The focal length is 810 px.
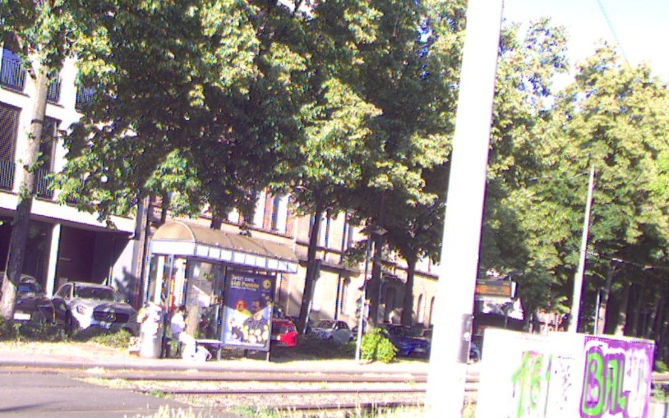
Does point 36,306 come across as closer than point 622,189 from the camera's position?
Yes

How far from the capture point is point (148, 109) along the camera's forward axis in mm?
21867

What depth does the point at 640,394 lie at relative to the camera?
10.3 meters

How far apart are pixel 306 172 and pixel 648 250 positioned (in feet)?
123

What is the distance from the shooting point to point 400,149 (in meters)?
24.4

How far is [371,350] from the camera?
26789mm

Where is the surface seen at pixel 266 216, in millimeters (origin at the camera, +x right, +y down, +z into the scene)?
(-3799, 382, 44871)

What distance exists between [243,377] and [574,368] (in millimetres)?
8881

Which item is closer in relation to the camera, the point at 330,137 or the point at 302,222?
the point at 330,137

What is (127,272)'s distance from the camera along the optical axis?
1413 inches

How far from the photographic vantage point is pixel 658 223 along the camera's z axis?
140ft

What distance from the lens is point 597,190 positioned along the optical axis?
148ft

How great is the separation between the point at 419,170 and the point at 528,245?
21.1m

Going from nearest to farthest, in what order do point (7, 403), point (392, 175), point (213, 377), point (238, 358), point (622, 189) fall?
point (7, 403)
point (213, 377)
point (238, 358)
point (392, 175)
point (622, 189)

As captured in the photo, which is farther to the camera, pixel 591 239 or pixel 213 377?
pixel 591 239

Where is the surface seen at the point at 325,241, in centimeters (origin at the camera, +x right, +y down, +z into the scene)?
(-68, 197, 5054)

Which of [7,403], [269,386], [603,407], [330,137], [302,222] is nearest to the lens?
[7,403]

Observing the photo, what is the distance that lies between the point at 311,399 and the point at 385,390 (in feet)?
16.2

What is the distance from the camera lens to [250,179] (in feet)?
68.1

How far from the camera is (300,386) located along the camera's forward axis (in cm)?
1782

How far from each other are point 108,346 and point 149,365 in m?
3.05

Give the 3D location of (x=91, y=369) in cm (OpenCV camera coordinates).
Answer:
(-421, 268, 1353)

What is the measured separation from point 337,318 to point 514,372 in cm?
4386
